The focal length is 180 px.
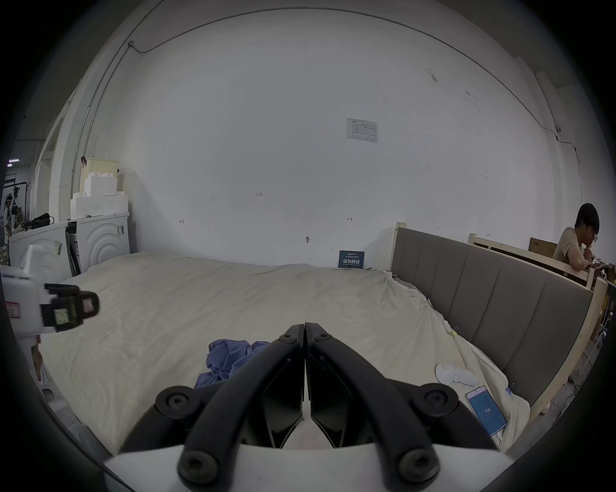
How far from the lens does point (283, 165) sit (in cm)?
111.5

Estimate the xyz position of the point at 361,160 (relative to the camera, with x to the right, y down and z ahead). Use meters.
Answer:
(0.356, -0.574, 1.103)

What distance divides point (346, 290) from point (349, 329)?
296 millimetres

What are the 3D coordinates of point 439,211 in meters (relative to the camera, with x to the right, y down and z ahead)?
(1.016, -0.269, 1.162)

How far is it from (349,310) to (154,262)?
1238 mm

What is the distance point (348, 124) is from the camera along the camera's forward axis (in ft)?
3.445

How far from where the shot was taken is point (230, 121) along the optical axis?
1040 mm

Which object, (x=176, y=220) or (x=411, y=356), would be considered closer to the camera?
(x=411, y=356)

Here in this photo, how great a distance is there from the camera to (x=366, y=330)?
525mm

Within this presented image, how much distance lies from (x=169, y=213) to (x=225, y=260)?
626 millimetres

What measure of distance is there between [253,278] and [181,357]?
23.24 inches

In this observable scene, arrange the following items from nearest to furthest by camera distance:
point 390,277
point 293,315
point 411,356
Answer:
point 411,356 → point 293,315 → point 390,277

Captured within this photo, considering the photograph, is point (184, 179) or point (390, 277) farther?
point (184, 179)

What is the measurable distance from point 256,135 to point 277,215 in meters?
0.582

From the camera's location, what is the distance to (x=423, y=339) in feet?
1.448

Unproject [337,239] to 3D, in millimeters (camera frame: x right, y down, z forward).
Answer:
(195, -50, 1208)

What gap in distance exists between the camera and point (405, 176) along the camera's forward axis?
1118 millimetres

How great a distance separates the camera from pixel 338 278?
3.228 ft

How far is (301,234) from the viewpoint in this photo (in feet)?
3.944

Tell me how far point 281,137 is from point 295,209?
50.6 centimetres

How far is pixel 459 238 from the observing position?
1202 mm

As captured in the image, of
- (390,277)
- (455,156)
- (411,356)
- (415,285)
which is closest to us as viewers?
(411,356)
